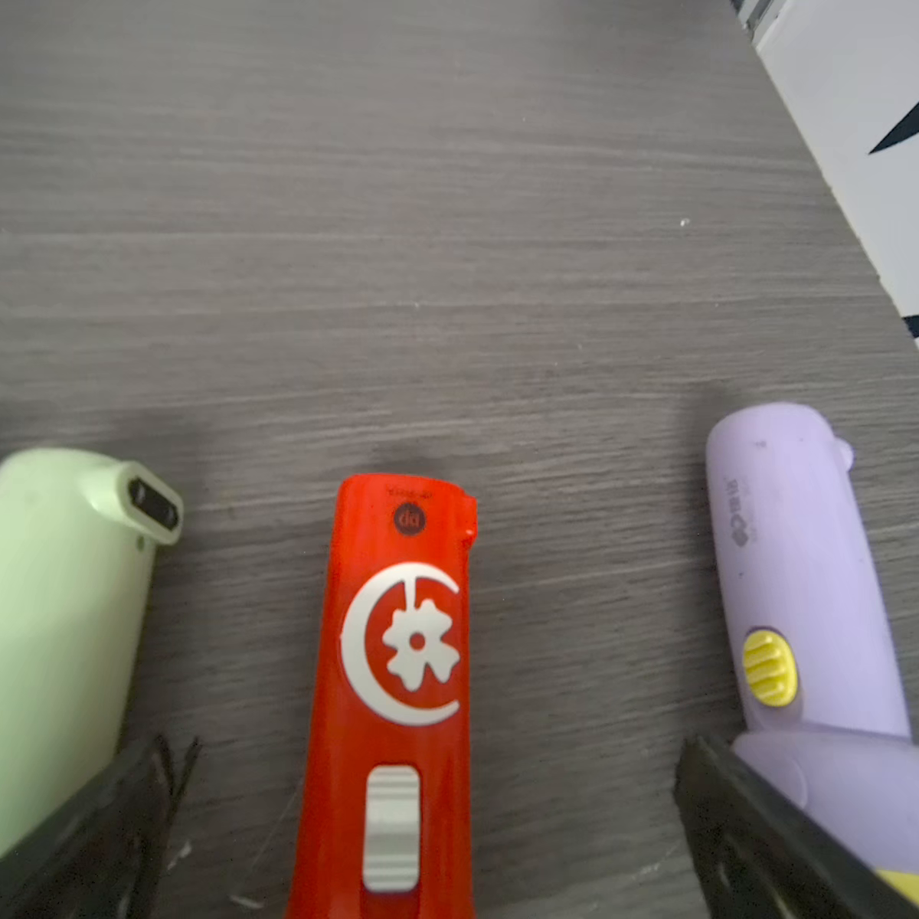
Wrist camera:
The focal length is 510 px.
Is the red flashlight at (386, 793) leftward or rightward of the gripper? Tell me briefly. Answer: In this image, the red flashlight at (386, 793) sits on the gripper's left.
